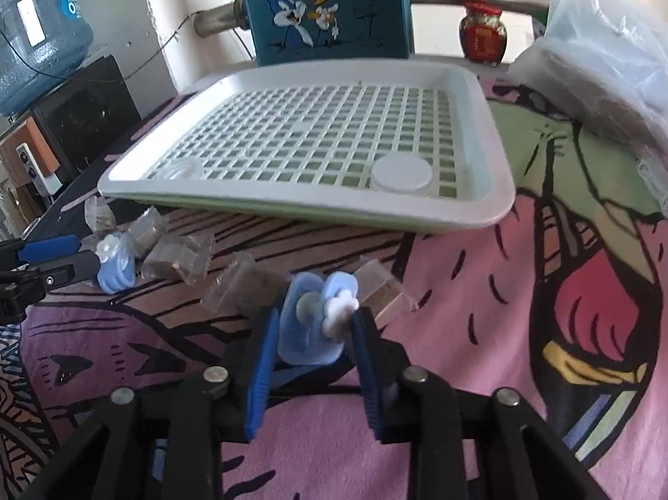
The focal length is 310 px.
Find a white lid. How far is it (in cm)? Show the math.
Pixel: (396, 173)
Endpoints: (370, 171), (432, 175)
Size in pixels = √((432 - 370)² + (175 - 171)²) = 62 px
Real size ≈ 3.7 cm
Depth = focal length · real size / size in pixels = 310 · 3.7 / 62 = 18.5 cm
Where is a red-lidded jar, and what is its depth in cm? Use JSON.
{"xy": [482, 29], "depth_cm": 35.6}
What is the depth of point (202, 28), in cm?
51.9
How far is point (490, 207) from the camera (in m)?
0.132
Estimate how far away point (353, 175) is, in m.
0.204
